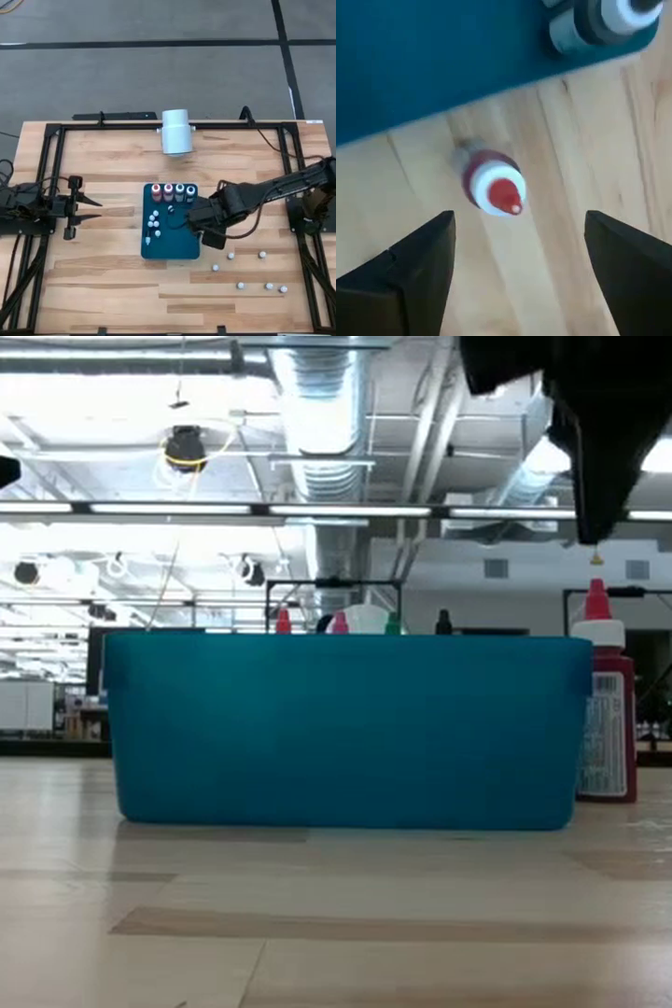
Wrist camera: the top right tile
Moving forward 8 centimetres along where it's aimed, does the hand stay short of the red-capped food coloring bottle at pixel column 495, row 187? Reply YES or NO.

NO

